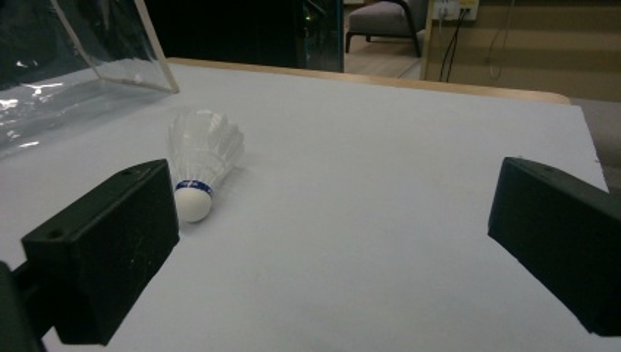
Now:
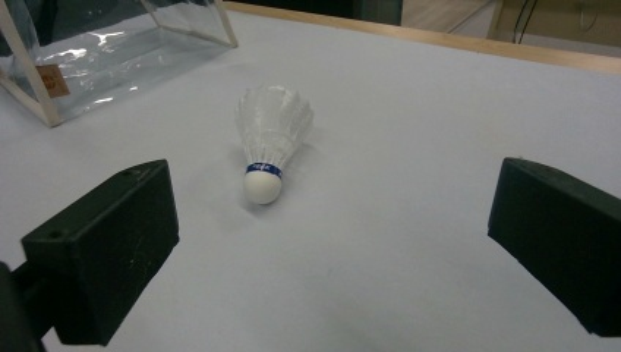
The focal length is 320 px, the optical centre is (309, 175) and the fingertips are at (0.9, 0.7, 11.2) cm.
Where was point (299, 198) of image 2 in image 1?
[231, 216]
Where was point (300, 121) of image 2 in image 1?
[230, 141]
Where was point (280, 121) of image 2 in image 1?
[208, 141]
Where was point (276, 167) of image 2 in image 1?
[205, 185]
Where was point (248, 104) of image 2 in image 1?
[177, 129]
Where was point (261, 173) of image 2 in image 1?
[189, 189]
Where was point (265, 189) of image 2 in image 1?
[194, 205]
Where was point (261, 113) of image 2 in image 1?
[189, 135]
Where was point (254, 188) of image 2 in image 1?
[182, 204]
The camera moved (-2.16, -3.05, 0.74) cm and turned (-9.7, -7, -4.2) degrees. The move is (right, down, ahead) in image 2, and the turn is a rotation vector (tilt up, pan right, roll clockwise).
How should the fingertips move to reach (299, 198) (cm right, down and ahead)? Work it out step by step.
In image 1: (231, 216)
Lens distortion: small
With the camera's turn undone = (231, 216) rotated by (9.7, 7, 4.2) degrees = (271, 157)
Shift in y = 157 − 198 = -41 px
Pixels from centre = 157 − 175 = -18 px
Depth = (focal length × move down − pixels from centre × move ahead) / shift = (320 × (-3.05) − (-18) × 0.74) / (-41) = (-976 − (-13.32)) / (-41) = -962.68 / (-41) = 23.5 cm
Right of the camera = (x − centre x) × depth / focal length = (299 − 309) × 23.5 / 320 = -0.7 cm
Down from the camera = (y − centre y) × depth / focal length = (198 − 175) × 23.5 / 320 = 1.7 cm
Offset = (right, down, depth) − fingertips = (-0.7, 1.7, 23.5) − (0.9, 0.7, 11.2) = (-1.6, 1.0, 12.3) cm
If I closed now, would that point be between the fingertips? no
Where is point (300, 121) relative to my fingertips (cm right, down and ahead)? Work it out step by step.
In image 1: (230, 141)
Lens distortion: small
With the camera's turn undone = (230, 141) rotated by (9.7, 7, 4.2) degrees = (273, 82)
Shift in y = 82 − 121 = -39 px
Pixels from centre = 82 − 175 = -93 px
Depth = (focal length × move down − pixels from centre × move ahead) / shift = (320 × (-3.05) − (-93) × 0.74) / (-39) = (-976 − (-68.82)) / (-39) = -907.18 / (-39) = 23.3 cm
Right of the camera = (x − centre x) × depth / focal length = (300 − 309) × 23.3 / 320 = -0.7 cm
Down from the camera = (y − centre y) × depth / focal length = (121 − 175) × 23.3 / 320 = -3.9 cm
Offset = (right, down, depth) − fingertips = (-0.7, -3.9, 23.3) − (0.9, 0.7, 11.2) = (-1.6, -4.6, 12.1) cm
If I closed now, would that point be between the fingertips? no
